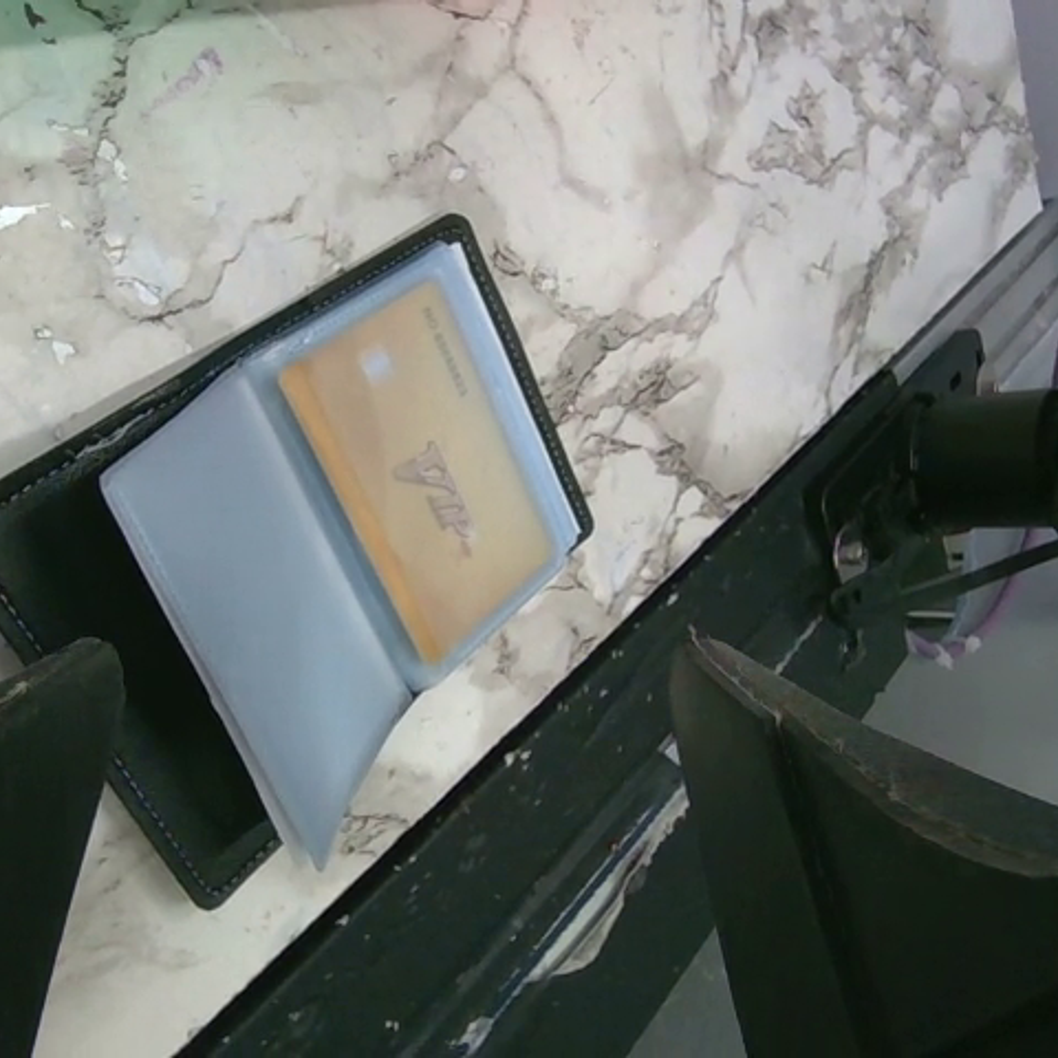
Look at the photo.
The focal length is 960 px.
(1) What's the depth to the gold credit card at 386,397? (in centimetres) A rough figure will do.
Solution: 24 centimetres
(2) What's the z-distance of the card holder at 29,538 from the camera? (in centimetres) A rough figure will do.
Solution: 19 centimetres
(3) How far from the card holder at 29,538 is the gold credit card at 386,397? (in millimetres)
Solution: 91 millimetres
